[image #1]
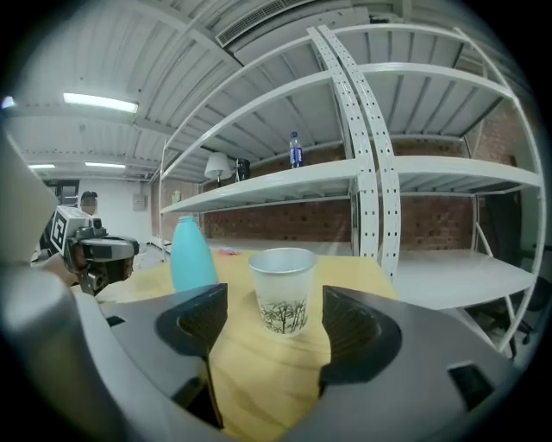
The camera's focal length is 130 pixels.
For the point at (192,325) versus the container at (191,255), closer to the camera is the point at (192,325).
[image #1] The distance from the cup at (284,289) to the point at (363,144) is 17 inches.
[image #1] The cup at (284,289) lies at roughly 4 inches from the camera.
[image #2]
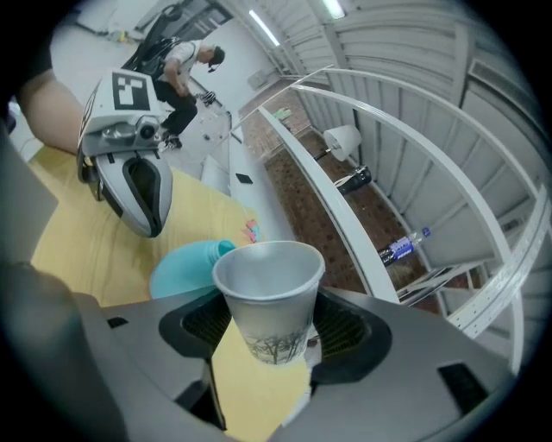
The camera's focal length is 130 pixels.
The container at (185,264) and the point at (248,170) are 41 inches apart.
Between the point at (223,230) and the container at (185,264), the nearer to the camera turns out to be the container at (185,264).
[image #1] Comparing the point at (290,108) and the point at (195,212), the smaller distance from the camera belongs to the point at (290,108).
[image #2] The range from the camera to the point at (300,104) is 75 inches.
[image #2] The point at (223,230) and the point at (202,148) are 80 inches apart.
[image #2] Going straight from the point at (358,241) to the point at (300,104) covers 107 inches.
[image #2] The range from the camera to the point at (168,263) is 4 inches.
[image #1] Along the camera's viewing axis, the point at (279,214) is 46 inches out.
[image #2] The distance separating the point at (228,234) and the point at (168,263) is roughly 8 inches.
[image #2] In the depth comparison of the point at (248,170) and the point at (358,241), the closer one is the point at (358,241).
